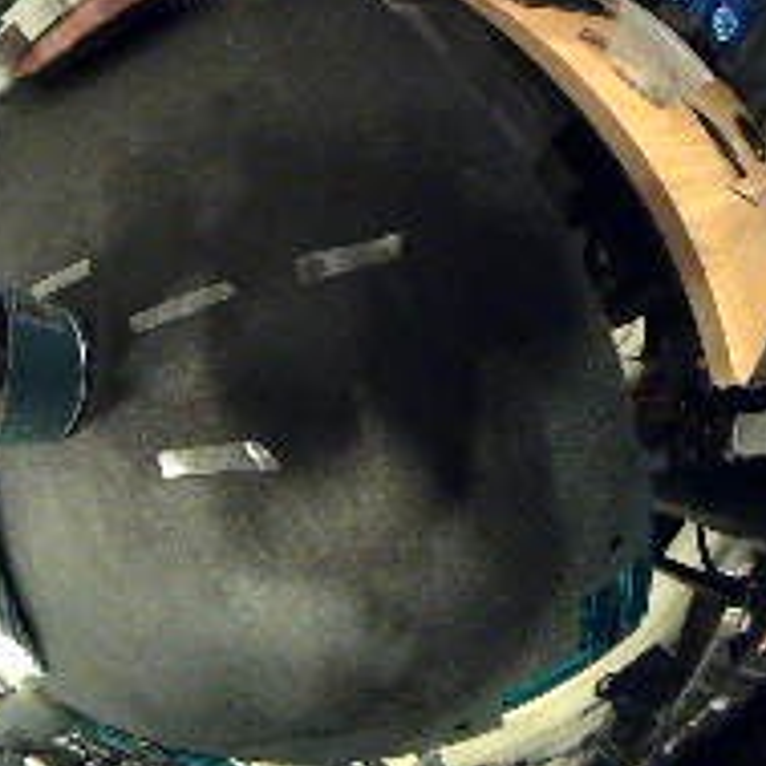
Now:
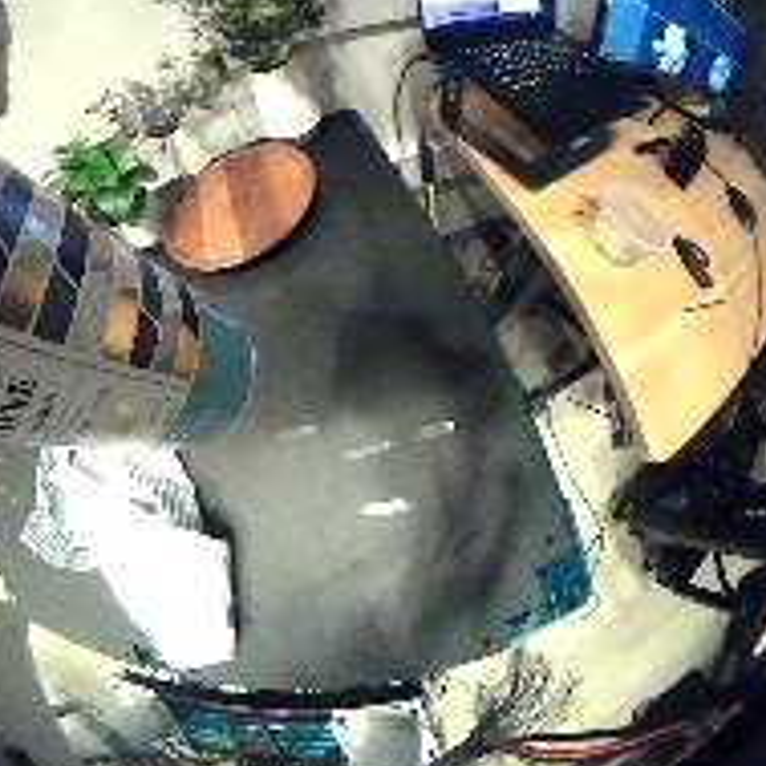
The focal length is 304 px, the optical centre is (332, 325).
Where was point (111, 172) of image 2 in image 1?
out of view
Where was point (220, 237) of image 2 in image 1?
[66, 38]
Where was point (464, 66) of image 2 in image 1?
out of view
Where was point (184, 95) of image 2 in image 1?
out of view
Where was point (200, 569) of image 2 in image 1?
out of view
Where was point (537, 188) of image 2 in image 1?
[524, 5]
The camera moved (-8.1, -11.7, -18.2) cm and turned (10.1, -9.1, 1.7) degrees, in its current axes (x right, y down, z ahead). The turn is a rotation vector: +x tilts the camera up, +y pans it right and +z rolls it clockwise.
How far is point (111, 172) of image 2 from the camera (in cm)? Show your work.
Match in image 1: out of view, so can't triangulate
Depth ~ 33.6 cm
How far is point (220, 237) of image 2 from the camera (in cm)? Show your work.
Match in image 1: (66, 38)
Lens distortion: too large to triangulate
Depth ~ 41.7 cm
